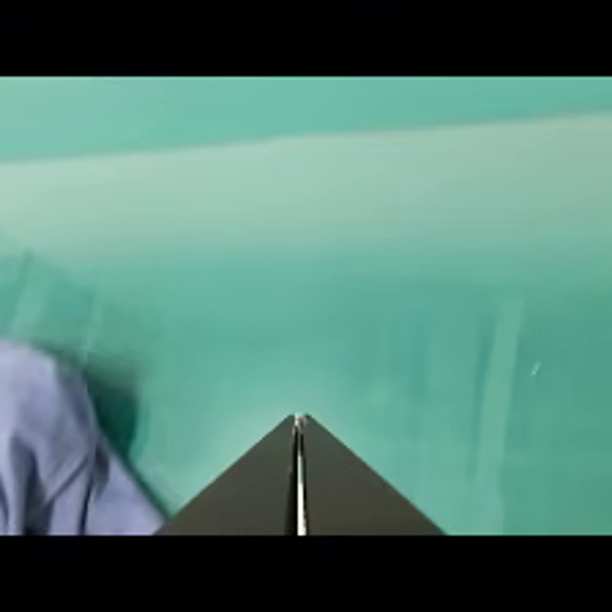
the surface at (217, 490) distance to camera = 5 inches
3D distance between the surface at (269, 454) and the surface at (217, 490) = 1 inch
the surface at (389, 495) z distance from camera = 5 inches
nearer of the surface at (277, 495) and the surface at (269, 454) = the surface at (277, 495)
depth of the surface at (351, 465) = 5 inches
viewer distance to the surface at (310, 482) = 5 inches
